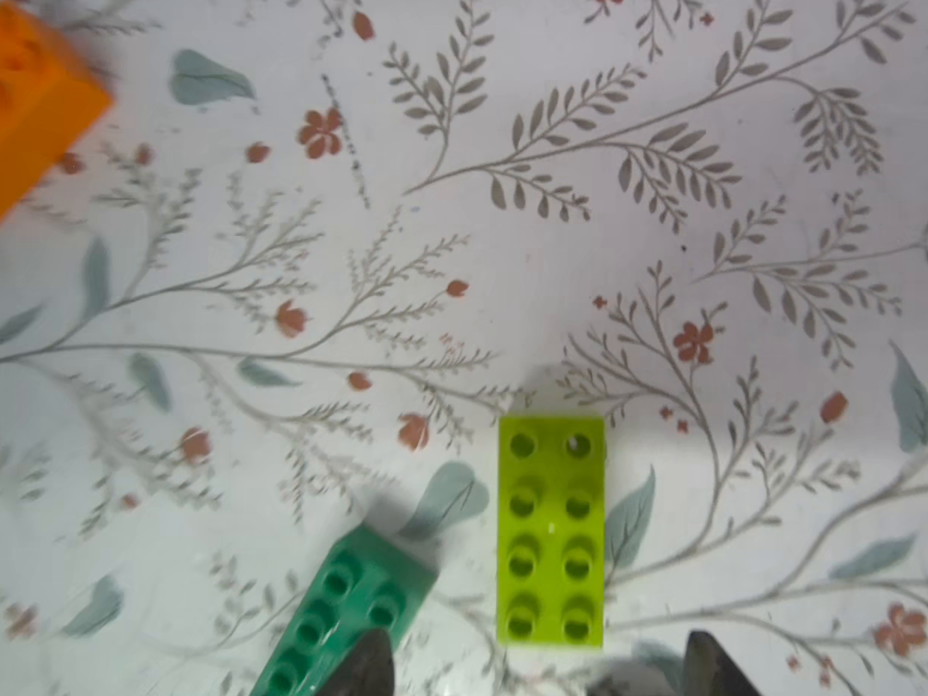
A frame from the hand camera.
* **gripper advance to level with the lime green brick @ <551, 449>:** 6.2 cm
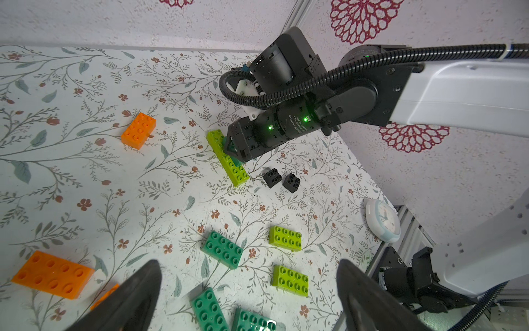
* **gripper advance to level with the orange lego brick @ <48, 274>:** 7.5 cm
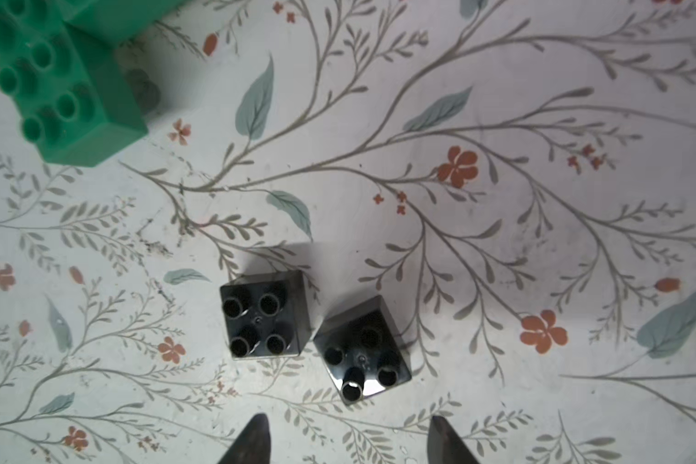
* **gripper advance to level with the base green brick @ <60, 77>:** 5.9 cm
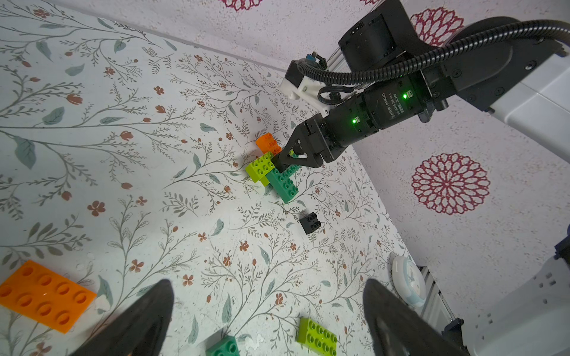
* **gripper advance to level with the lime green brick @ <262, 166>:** 27.8 cm
